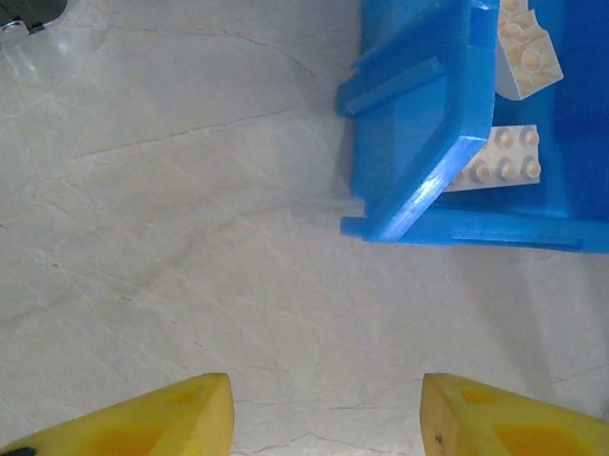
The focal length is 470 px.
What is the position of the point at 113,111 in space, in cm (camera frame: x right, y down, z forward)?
(-8.4, -5.1, 20.6)

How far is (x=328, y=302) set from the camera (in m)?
0.240

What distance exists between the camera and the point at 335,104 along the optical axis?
0.235m

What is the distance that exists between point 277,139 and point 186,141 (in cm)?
4.3

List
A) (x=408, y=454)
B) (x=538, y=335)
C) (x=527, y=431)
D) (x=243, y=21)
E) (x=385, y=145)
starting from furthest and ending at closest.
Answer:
(x=538, y=335) → (x=408, y=454) → (x=243, y=21) → (x=385, y=145) → (x=527, y=431)

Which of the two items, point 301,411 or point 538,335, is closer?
point 301,411

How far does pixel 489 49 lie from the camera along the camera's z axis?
0.131 meters

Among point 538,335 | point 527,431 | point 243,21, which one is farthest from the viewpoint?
point 538,335

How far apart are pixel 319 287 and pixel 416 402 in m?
0.089

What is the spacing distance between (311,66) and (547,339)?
0.713ft

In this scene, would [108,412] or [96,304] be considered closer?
[108,412]

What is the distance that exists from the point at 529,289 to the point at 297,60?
190 millimetres

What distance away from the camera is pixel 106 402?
0.211 metres

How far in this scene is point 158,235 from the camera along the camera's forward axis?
0.214 meters

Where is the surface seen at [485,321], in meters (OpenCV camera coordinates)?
(0.106, 0.055, 0.269)

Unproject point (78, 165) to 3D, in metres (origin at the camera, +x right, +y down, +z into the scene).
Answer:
(-0.097, -0.027, 0.203)

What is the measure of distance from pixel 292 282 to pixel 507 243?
10.4 cm

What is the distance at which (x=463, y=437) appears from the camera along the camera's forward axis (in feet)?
0.220

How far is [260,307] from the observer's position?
0.230 meters

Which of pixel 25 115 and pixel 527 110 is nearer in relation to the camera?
pixel 25 115

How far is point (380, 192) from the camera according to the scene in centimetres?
19.6

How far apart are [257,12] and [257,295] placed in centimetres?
13.6

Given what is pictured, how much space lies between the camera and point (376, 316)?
248 millimetres
